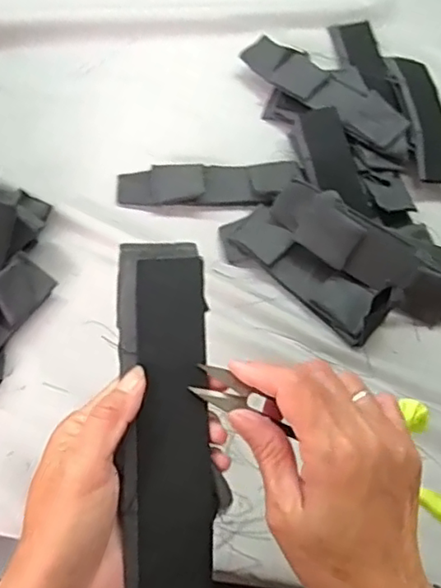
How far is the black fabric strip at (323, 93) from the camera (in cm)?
61.6
